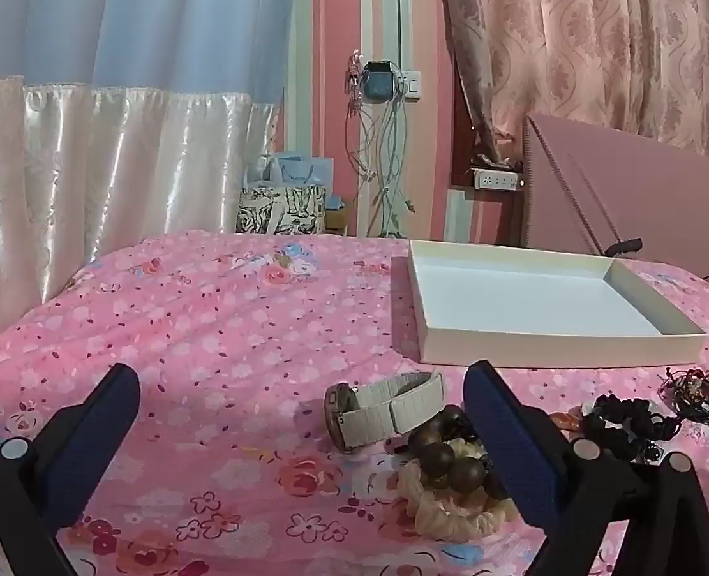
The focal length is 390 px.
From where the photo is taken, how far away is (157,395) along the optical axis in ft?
0.786

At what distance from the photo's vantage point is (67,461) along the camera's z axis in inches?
2.33

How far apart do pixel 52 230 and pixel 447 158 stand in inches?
43.57

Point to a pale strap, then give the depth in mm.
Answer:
(389, 406), 208 mm

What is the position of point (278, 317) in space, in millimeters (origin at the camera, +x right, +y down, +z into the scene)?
(-71, 28, 367)

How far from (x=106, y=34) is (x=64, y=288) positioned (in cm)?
34.9

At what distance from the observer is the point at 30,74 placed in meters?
0.246

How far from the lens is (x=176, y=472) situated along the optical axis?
186mm

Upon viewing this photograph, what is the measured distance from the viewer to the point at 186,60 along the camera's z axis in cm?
53.9

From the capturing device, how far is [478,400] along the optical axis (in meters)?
0.101

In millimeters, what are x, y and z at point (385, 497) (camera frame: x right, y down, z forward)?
(20, 111, 189)

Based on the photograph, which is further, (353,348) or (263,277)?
(263,277)

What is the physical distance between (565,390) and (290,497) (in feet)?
0.743

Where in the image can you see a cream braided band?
[453, 514]

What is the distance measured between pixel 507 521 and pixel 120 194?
58.2 cm

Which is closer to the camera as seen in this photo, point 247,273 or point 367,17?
point 247,273

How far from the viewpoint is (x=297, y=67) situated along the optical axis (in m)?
1.085

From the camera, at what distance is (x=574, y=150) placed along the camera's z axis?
1.060 metres

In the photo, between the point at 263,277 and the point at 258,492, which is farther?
the point at 263,277
